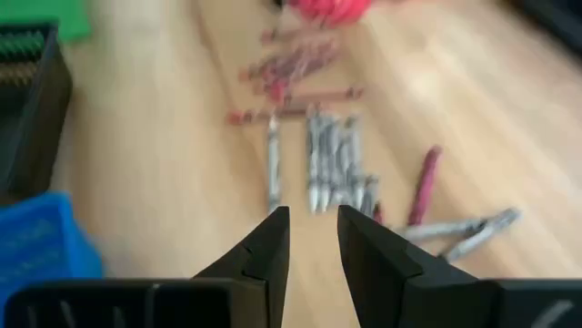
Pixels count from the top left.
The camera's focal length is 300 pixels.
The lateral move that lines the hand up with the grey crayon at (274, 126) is 2.4 centimetres to the left.
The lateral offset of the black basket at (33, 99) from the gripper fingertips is 18.1 centimetres to the left.
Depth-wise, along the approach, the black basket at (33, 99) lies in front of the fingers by 10.2 centimetres.
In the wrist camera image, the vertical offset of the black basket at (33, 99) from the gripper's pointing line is 2.8 centimetres up.
